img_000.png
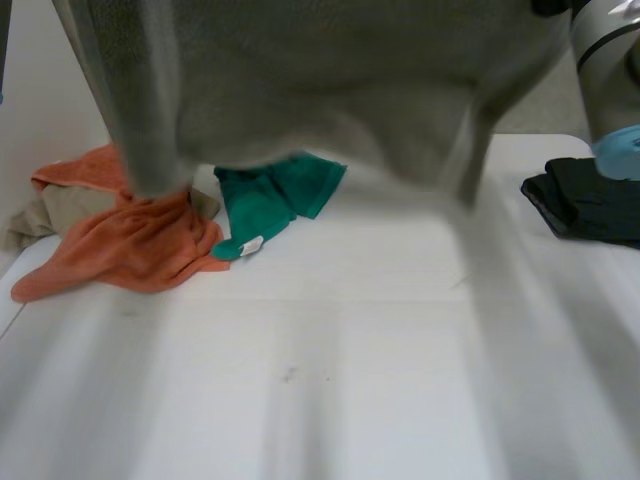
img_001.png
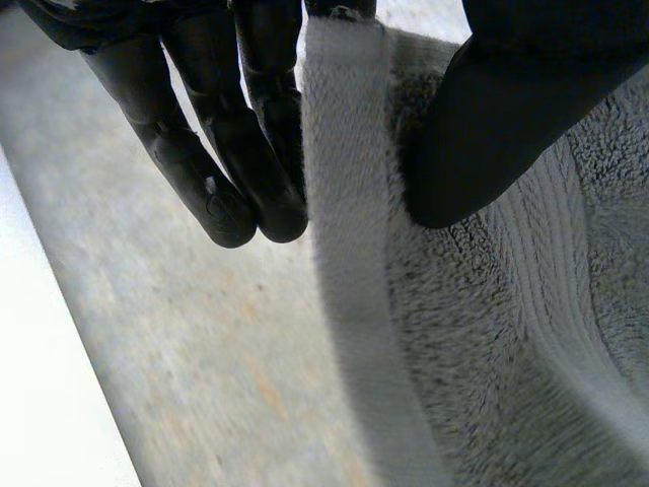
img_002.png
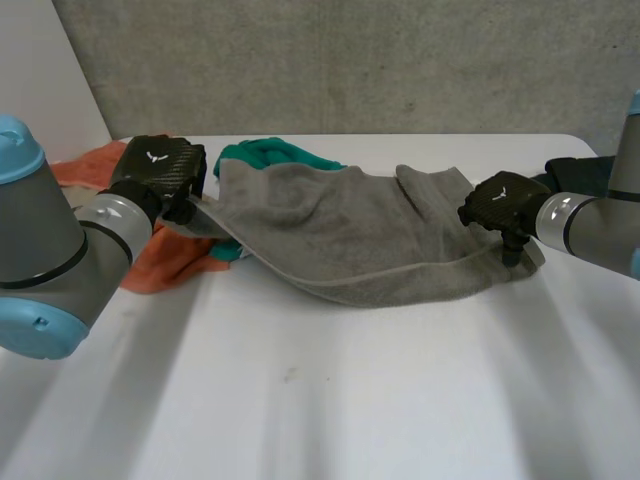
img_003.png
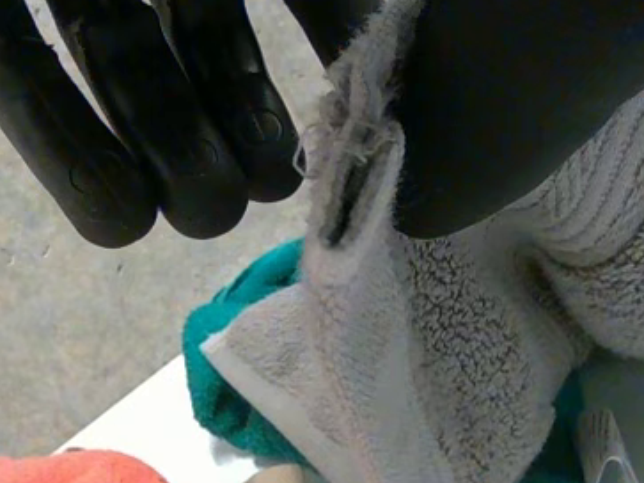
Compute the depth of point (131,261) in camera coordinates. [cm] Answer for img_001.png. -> 71.4 cm
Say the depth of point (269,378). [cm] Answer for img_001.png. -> 60.3 cm
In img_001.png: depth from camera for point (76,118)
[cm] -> 85.9 cm
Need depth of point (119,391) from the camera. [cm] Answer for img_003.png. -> 63.1 cm
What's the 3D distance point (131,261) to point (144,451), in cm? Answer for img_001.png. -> 31.7 cm
